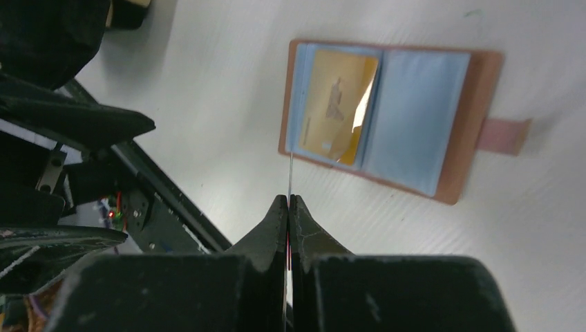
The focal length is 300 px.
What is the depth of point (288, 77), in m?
0.27
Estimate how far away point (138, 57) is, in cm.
39.4
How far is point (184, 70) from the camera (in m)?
0.35
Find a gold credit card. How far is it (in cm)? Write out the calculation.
Position in the image: (345, 70)
Edges: (322, 156), (348, 52)
Span in pixels = sqrt((348 - 322)^2 + (156 - 52)^2) = 107 px
True span ≈ 8.6 cm
Distance = focal length * true span / span in pixels = 300 * 8.6 / 107 = 24.1 cm
